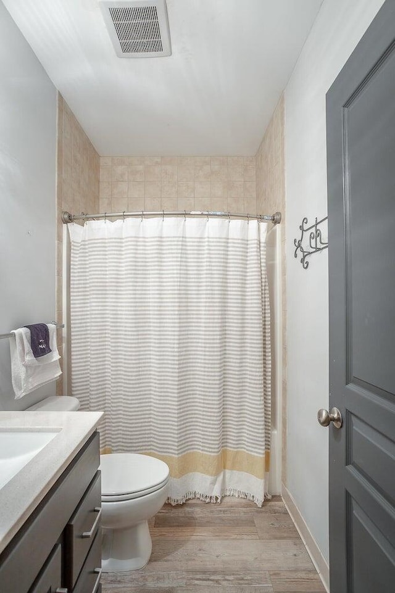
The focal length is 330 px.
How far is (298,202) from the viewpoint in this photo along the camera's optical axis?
182cm

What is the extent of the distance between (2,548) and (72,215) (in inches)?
78.2

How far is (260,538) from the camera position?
173cm

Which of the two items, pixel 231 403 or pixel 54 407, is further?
pixel 231 403

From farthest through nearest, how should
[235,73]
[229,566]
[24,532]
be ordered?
[235,73] → [229,566] → [24,532]

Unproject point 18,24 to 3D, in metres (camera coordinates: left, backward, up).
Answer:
(0.86, -1.60, 1.30)

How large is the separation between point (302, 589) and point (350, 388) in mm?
1089

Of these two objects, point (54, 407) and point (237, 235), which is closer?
point (54, 407)

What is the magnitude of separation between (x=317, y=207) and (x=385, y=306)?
2.95ft

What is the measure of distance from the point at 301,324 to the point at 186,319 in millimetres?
707

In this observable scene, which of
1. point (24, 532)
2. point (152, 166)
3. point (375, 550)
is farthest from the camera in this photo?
point (152, 166)

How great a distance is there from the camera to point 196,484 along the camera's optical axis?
6.76 ft

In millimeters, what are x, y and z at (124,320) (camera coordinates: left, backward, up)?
(459, -2092, -151)

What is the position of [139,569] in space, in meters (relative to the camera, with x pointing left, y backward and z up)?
(0.27, -1.54, -1.26)

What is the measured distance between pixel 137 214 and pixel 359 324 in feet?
5.11

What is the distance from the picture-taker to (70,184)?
2.28 meters

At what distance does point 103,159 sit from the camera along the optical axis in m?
3.00

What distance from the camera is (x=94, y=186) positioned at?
2832 mm

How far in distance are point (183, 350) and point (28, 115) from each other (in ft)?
5.04

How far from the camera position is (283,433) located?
2.08 m

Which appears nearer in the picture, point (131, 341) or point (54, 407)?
point (54, 407)

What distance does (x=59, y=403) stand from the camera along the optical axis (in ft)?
5.82

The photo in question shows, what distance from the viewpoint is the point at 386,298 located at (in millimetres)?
774
